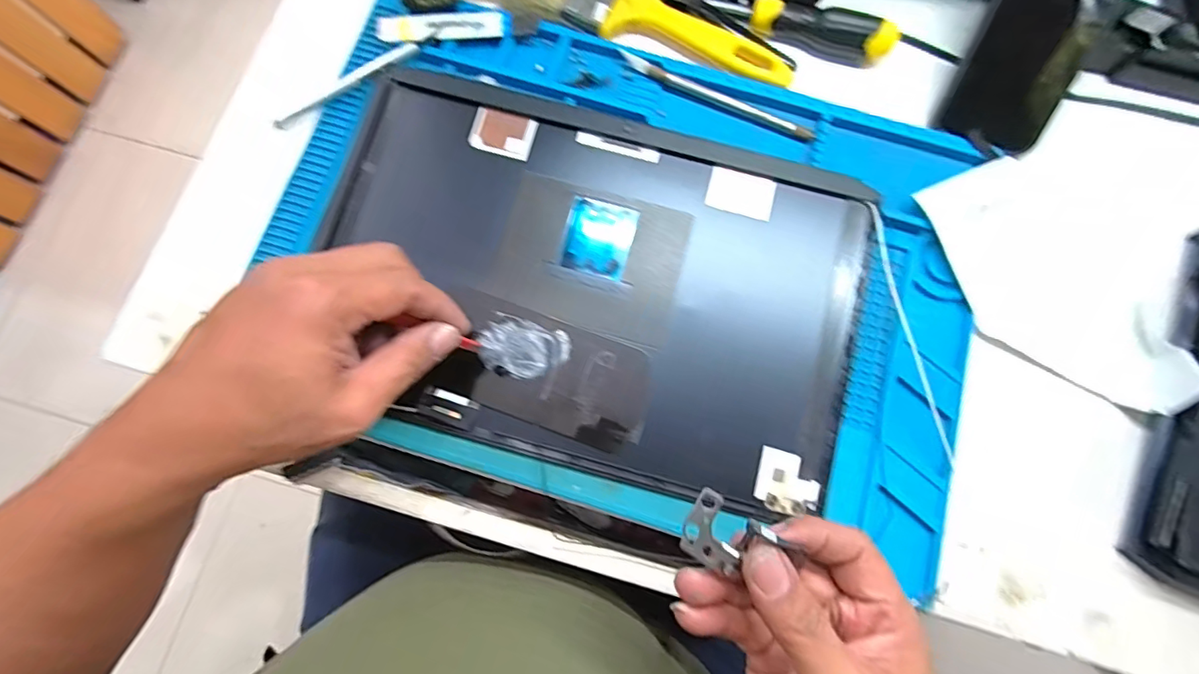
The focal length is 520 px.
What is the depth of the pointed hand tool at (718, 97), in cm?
38.6
